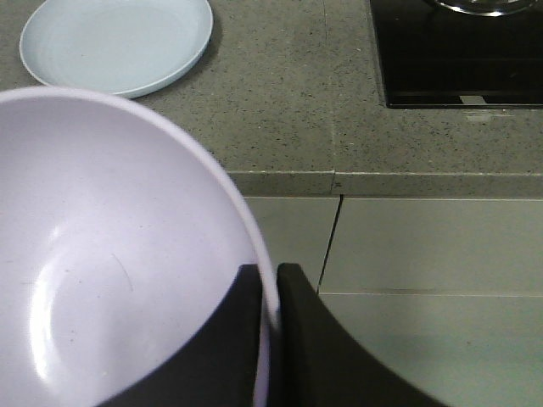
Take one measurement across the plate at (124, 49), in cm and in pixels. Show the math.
Real size ~ 22.1 cm
Opposite edges: (19, 49), (204, 49)
Apparent size = 204 - 19 = 185 px
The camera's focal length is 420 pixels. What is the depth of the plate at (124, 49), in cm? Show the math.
Depth = focal length * real size / apparent size = 420 * 22.1 / 185 = 50.2 cm
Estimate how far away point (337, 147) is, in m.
0.426
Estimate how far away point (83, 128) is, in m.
0.139
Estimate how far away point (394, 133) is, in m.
0.436
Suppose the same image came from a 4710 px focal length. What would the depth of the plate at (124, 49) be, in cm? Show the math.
Depth = focal length * real size / apparent size = 4710 * 22.1 / 185 = 562.7 cm
